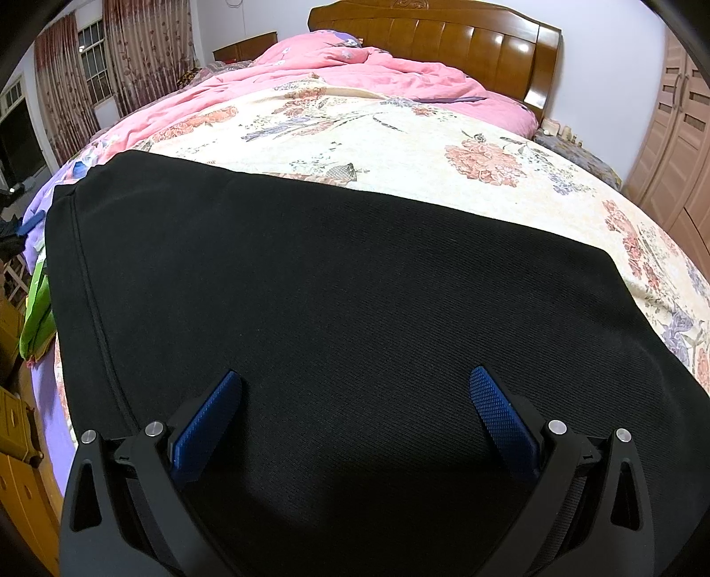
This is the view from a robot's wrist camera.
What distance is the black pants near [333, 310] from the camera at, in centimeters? 12.8cm
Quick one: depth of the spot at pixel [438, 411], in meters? 0.100m
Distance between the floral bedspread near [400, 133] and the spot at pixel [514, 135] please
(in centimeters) 18.8cm
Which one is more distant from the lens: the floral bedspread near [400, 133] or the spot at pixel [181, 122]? The spot at pixel [181, 122]
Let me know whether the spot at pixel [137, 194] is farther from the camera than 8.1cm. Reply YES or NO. YES
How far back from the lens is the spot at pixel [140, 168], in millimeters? 219mm
